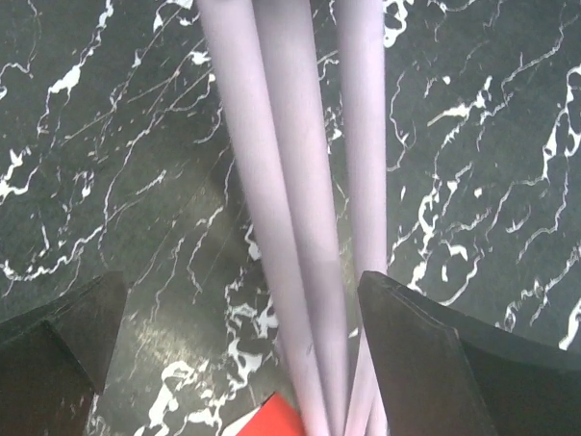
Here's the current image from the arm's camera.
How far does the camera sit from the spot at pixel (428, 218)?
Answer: 13.0 in, roughly.
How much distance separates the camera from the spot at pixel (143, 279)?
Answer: The depth is 11.7 in.
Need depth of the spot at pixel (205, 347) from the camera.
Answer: 11.8 in.
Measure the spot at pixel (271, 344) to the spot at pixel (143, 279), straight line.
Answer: Looks like 4.2 in.
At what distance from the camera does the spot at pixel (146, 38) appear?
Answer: It's roughly 12.0 in from the lens.
